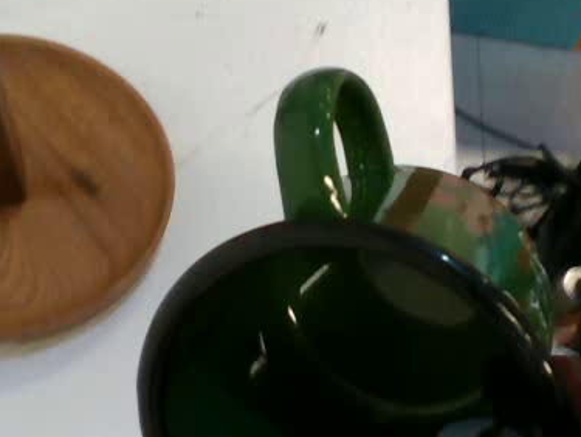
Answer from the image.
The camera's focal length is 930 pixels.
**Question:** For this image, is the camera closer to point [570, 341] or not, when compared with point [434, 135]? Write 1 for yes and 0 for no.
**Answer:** 0

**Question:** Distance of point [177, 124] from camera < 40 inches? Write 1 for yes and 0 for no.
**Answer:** 1

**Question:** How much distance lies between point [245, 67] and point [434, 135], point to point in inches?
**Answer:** 4 inches.

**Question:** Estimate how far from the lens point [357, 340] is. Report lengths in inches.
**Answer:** 9 inches.

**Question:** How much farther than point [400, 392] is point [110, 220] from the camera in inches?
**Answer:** 7 inches.

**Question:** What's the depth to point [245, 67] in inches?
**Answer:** 18 inches.

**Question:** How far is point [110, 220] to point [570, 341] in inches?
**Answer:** 19 inches.

